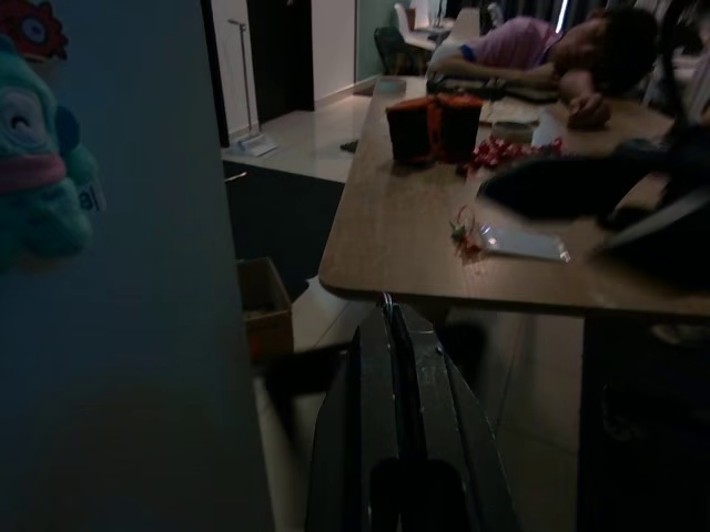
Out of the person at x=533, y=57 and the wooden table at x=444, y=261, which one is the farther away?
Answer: the person
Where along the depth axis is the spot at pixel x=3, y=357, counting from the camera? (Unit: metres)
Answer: 0.236 metres
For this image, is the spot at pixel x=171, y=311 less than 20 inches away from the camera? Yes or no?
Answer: yes
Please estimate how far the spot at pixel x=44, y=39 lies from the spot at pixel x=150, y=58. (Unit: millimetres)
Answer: 75 millimetres
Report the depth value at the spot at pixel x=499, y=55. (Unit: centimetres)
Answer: 117.3 centimetres
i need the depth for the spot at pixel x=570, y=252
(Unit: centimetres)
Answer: 49.9 centimetres
